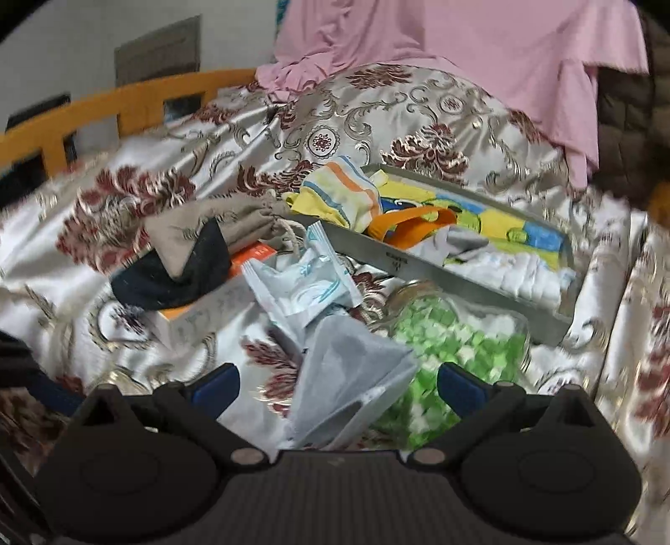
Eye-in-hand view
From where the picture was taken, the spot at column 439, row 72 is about 61 cm away.
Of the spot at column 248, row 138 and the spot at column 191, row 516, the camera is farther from the spot at column 248, row 138.
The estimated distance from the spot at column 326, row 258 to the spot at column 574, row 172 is 65 cm.
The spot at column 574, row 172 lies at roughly 51 cm from the camera.
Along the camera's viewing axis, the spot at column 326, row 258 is 23 cm out.
